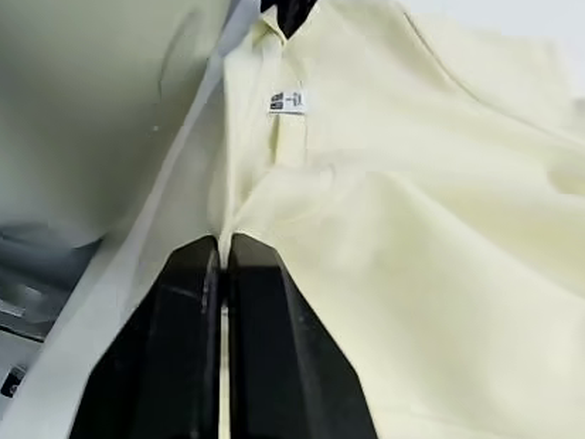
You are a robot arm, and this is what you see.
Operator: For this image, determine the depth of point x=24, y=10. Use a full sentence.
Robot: Point x=24, y=10 is at a depth of 7.7 cm.
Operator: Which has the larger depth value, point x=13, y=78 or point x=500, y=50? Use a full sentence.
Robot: Comparing point x=13, y=78 with point x=500, y=50, the object at greater depth is point x=500, y=50.
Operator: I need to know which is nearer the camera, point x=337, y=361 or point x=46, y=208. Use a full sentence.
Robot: The nearer to the camera, of point x=337, y=361 and point x=46, y=208, is point x=337, y=361.
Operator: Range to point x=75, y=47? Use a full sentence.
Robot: Point x=75, y=47 has a depth from the camera of 9.0 cm.
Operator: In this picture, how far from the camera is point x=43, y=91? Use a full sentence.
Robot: The estimated depth of point x=43, y=91 from the camera is 8.4 cm.
